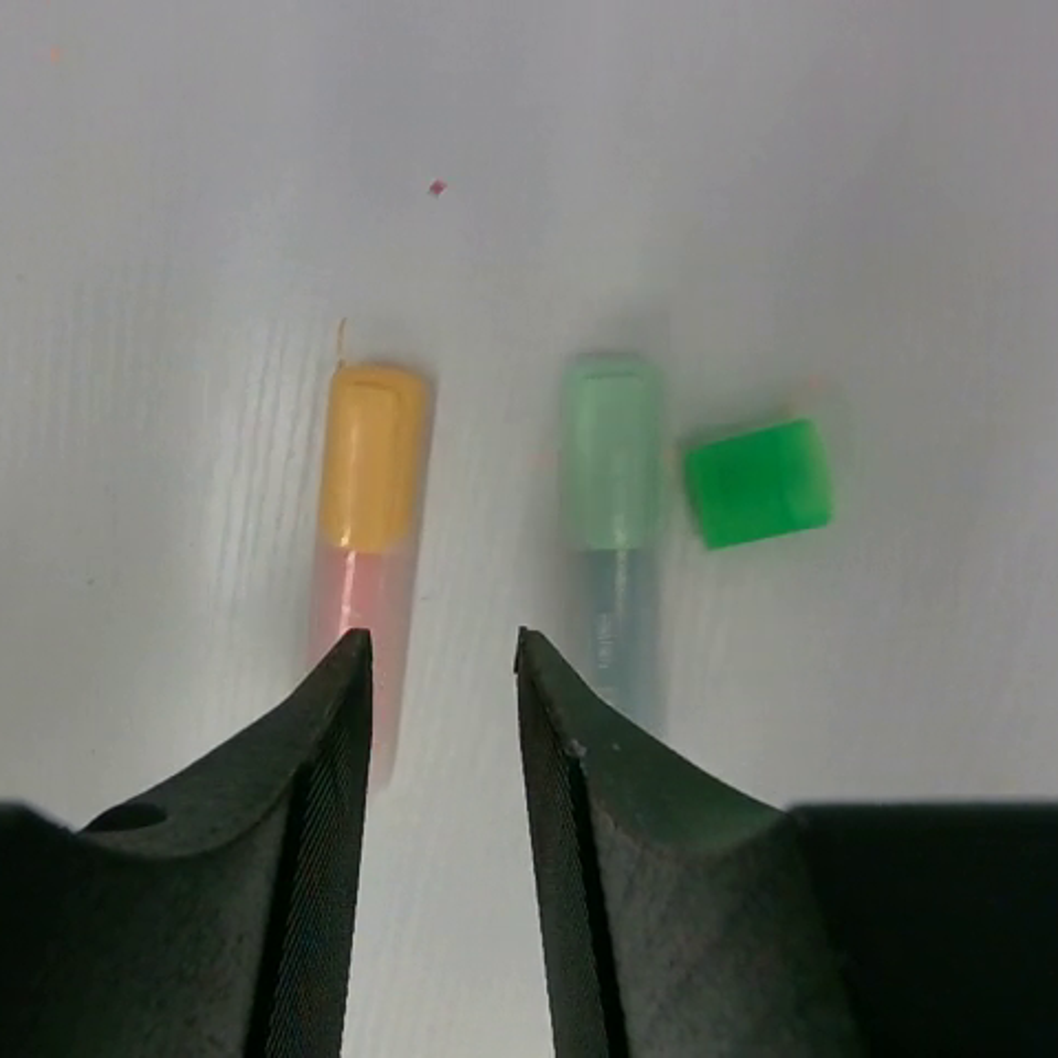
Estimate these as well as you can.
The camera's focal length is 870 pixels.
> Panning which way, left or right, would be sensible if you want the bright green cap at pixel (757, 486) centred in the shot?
right
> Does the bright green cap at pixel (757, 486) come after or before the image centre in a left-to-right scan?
after
